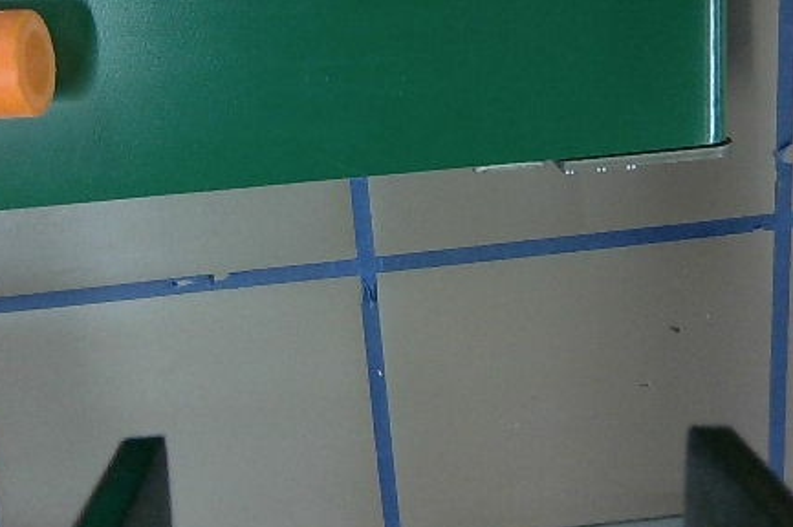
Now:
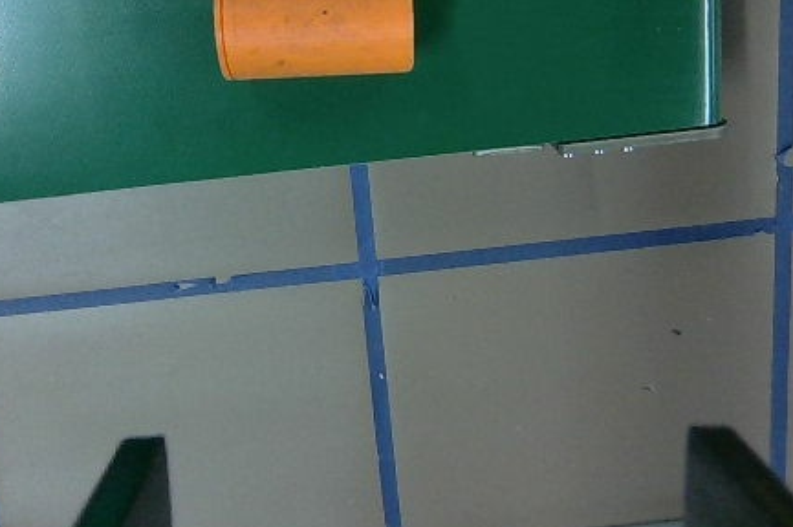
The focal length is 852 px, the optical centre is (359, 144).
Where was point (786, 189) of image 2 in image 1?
[785, 185]
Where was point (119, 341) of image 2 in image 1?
[118, 338]
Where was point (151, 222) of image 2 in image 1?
[149, 219]
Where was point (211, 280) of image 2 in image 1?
[209, 277]
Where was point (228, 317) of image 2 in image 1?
[226, 314]
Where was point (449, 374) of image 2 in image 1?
[448, 371]
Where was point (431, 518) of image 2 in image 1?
[429, 515]
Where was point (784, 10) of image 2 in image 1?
[784, 6]
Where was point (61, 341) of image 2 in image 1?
[59, 338]
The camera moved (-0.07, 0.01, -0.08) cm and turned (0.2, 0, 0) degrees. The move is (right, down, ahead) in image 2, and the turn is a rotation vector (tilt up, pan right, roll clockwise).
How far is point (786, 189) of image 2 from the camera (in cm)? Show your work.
Match in image 1: (785, 185)
Lens distortion: small
Without the rotation = (785, 185) rotated by (-0.2, 0, 0) degrees = (785, 188)
Disparity in x = 785 - 786 = -1 px, too small to triangulate
Depth by eye: about 48.0 cm
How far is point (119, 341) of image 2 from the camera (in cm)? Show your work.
Match in image 1: (118, 338)
Lens distortion: small
Without the rotation = (118, 338) rotated by (-0.2, 0, 0) degrees = (118, 341)
Disparity in x = 118 - 119 = -1 px, too small to triangulate
Depth by eye: about 49.6 cm
